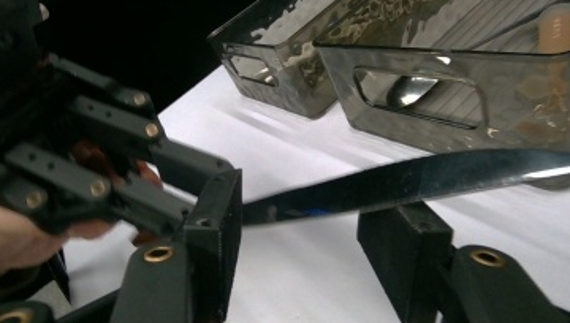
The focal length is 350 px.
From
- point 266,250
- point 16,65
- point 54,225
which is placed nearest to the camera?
point 54,225

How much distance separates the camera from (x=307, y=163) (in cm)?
27.3

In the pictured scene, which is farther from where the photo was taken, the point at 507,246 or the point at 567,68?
the point at 507,246

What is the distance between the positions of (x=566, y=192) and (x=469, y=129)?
5.2 centimetres

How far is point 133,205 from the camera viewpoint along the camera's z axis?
127 mm

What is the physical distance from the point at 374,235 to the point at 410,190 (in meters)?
0.018

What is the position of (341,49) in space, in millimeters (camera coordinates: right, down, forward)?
(34, -69, 217)

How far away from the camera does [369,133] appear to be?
0.873 ft

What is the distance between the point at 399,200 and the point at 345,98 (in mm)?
183

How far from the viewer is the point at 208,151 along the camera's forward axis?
1.192ft

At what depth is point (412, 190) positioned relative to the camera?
7.9 cm

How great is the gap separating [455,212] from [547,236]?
40mm

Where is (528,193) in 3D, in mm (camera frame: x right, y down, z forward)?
(122, 16, 178)

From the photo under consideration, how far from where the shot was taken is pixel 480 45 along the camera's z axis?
0.927 feet

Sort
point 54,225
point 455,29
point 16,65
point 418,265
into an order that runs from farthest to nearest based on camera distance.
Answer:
1. point 455,29
2. point 16,65
3. point 54,225
4. point 418,265

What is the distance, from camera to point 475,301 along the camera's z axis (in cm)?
6.0

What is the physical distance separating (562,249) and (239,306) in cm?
16.4

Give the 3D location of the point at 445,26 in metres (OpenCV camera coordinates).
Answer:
(0.142, -0.120, 0.314)

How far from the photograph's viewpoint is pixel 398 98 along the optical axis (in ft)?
0.883

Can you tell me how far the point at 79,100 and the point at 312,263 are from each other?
0.152 meters

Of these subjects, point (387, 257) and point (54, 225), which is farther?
point (54, 225)

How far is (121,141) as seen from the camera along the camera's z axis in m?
0.157
